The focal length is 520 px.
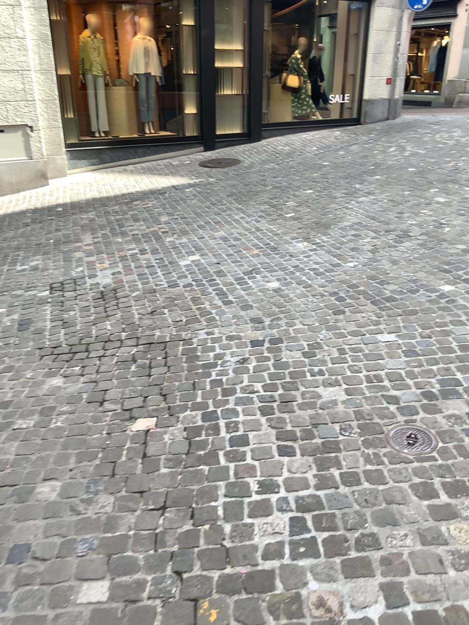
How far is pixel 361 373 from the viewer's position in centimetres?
273

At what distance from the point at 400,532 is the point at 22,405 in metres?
1.97

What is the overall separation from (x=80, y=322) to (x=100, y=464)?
1660mm

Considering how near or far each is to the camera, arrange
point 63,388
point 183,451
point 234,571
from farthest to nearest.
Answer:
point 63,388 > point 183,451 > point 234,571

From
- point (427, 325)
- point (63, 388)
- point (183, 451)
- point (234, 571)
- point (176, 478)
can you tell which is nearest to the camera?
point (234, 571)

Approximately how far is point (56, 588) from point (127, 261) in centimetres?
344

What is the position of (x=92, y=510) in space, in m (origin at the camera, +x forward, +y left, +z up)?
(1.98, 0.54, -0.78)

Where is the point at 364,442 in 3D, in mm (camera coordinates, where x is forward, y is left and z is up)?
(2225, -559, -584)

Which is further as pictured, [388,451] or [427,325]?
[427,325]

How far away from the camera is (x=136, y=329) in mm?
3512

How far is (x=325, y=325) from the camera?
3.30 meters

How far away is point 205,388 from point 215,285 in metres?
1.46

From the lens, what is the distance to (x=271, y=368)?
287 centimetres

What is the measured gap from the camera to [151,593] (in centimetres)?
162

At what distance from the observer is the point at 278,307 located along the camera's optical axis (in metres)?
3.61

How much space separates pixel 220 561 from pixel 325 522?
40 centimetres

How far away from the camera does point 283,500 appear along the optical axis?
1.96 metres

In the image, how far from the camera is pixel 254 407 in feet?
8.36

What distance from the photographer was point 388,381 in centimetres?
265

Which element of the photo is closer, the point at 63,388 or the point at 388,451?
the point at 388,451

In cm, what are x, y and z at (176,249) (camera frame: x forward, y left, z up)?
(499, 55, 54)

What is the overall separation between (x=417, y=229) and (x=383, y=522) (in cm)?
356
